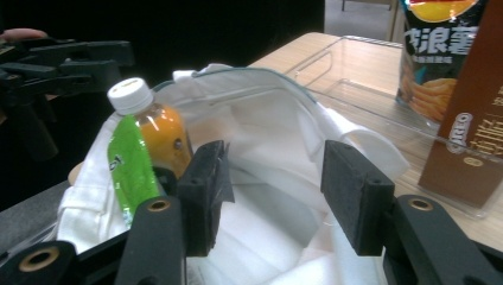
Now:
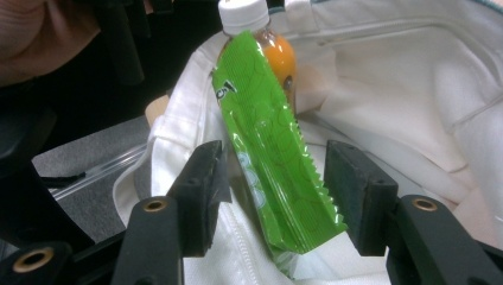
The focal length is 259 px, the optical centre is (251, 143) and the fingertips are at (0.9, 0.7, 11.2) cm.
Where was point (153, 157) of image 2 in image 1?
[61, 227]
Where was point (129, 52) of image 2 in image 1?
[41, 132]
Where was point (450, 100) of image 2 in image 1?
[307, 137]
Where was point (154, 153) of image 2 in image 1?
[62, 223]
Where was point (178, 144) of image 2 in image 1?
[88, 210]
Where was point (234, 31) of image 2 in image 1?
[124, 112]
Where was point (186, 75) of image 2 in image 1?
[98, 144]
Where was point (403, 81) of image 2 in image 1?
[283, 123]
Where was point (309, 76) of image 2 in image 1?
[214, 127]
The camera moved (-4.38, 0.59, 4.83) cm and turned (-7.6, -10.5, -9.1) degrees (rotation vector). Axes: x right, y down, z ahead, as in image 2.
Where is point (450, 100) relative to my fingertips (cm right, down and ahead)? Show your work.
Match in image 1: (307, 137)
Lens distortion: small
Corrected for the turn = (307, 137) rotated by (7.6, 10.5, 9.1) degrees = (363, 115)
Shift in x = 363 - 450 = -87 px
Pixels from centre = 363 - 251 = 112 px
Depth = (focal length × move right - pixels from centre × move ahead) / shift = (259 × (-4.38) - 112 × 4.83) / (-87) = (-1134.42 - 540.96) / (-87) = -1675.38 / (-87) = 19.3 cm
Right of the camera = (x - centre x) × depth / focal length = (450 - 251) × 19.3 / 259 = 14.8 cm
Down from the camera = (y - centre y) × depth / focal length = (100 - 143) × 19.3 / 259 = -3.2 cm
Offset = (right, down, depth) - fingertips = (14.8, -3.2, 19.3) - (0.9, 0.7, 11.2) = (13.9, -3.9, 8.1) cm
Between the fingers? no
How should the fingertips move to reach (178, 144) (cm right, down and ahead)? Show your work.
Match in image 1: (88, 210)
Lens distortion: small
Corrected for the turn = (88, 210) rotated by (7.6, 10.5, 9.1) degrees = (145, 150)
Shift in x = 145 - 178 = -33 px
Pixels from centre = 145 - 251 = -106 px
Depth = (focal length × move right - pixels from centre × move ahead) / shift = (259 × (-4.38) - (-106) × 4.83) / (-33) = (-1134.42 - (-511.98)) / (-33) = -622.44 / (-33) = 18.9 cm
Right of the camera = (x - centre x) × depth / focal length = (178 - 251) × 18.9 / 259 = -5.3 cm
Down from the camera = (y - centre y) × depth / focal length = (144 - 143) × 18.9 / 259 = 0.1 cm
Offset = (right, down, depth) - fingertips = (-5.3, 0.1, 18.9) - (0.9, 0.7, 11.2) = (-6.2, -0.6, 7.7) cm
Between the fingers? no
